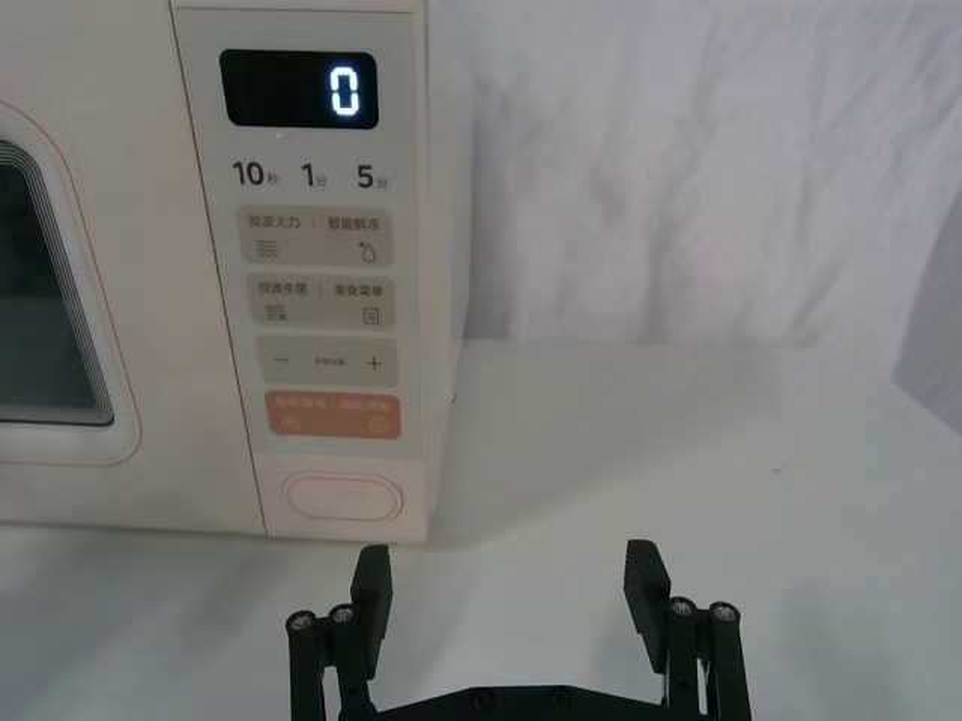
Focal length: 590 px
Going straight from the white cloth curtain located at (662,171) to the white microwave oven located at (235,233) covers 43.8 cm.
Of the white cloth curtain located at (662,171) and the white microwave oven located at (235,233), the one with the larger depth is the white cloth curtain.
